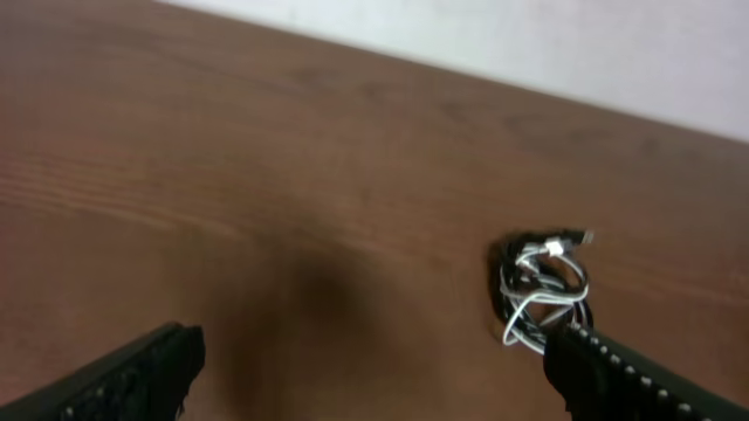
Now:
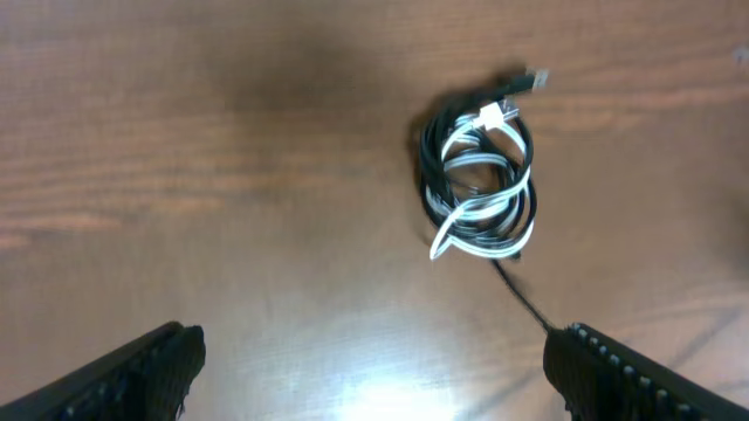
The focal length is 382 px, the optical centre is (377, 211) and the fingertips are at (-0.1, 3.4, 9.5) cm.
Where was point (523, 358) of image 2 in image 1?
out of view
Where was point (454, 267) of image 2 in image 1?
[521, 360]
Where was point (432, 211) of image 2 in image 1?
[504, 302]
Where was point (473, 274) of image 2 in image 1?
[536, 367]
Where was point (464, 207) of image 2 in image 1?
[534, 302]
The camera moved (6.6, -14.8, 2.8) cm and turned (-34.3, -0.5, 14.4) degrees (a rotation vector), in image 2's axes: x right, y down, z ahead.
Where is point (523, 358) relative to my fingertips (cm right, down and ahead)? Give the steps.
Same point in image 1: out of view, so can't triangulate
Estimated depth ~ 30.3 cm
Right of the camera ~ 11.7 cm
Down from the camera ~ 11.8 cm
From the fingertips = (right, down, depth) - fingertips = (11.7, 11.8, 30.3) - (-0.1, 3.4, 9.5) = (11.8, 8.4, 20.8) cm
Between the fingers? no
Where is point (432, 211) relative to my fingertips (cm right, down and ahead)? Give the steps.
Same point in image 1: (504, 302)
Lens distortion: small
Corrected for the turn = (504, 302) rotated by (34.3, 0.5, -14.4) degrees = (506, 28)
Shift in y = 28 - 211 = -183 px
Pixels from centre = 28 - 211 = -183 px
Depth = (focal length * move down - pixels from centre * move ahead) / shift = (382 * (-14.8) - (-183) * 2.8) / (-183) = (-5653.6 - (-512.4)) / (-183) = -5141.2 / (-183) = 28.1 cm
Right of the camera = (x - centre x) * depth / focal length = (432 - 377) * 28.1 / 382 = 4.0 cm
Down from the camera = (y - centre y) * depth / focal length = (211 - 211) * 28.1 / 382 = 0.0 cm
From the fingertips = (right, down, depth) - fingertips = (4.0, 0.0, 28.1) - (-0.1, 3.4, 9.5) = (4.1, -3.4, 18.6) cm
Between the fingers? no
